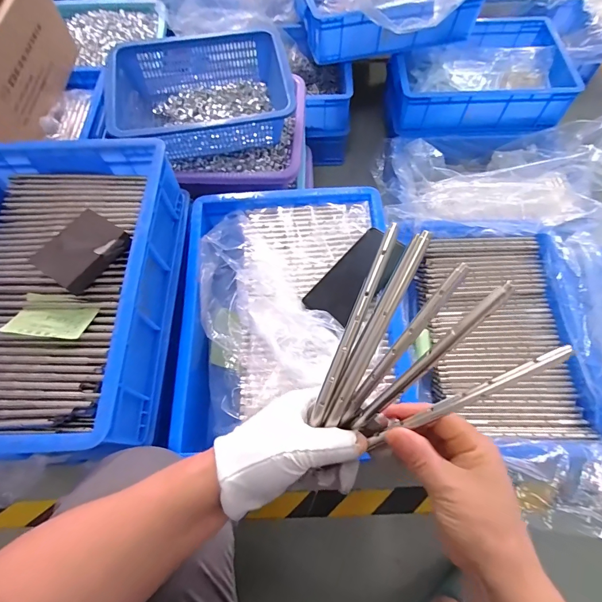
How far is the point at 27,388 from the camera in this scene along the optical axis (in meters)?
0.403

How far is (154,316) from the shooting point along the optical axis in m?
0.489

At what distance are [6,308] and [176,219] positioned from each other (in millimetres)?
249

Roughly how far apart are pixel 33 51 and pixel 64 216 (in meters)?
0.377

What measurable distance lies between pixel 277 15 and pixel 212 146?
26.05 inches

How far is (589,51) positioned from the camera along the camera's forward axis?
3.504 ft

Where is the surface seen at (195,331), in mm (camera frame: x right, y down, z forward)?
(-148, 42, 510)

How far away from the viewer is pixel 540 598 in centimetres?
21.4

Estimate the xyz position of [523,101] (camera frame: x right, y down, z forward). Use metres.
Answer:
(0.520, -0.467, 0.850)

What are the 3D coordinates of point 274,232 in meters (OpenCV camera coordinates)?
(-0.041, -0.108, 0.573)

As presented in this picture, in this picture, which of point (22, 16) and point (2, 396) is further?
point (22, 16)

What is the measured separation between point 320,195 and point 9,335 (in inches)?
18.47

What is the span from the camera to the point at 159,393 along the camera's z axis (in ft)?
1.523

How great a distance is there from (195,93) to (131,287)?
48.7cm

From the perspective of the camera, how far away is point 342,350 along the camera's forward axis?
266 millimetres

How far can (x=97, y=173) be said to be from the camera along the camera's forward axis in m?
0.550

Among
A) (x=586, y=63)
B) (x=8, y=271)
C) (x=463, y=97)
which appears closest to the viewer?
(x=8, y=271)

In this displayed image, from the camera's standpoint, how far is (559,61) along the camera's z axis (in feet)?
2.964

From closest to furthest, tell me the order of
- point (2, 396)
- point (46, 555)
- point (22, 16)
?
point (46, 555) < point (2, 396) < point (22, 16)

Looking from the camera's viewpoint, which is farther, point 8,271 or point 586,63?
point 586,63

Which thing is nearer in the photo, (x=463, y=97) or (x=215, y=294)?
(x=215, y=294)

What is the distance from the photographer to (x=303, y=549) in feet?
2.146

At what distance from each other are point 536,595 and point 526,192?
0.592 meters
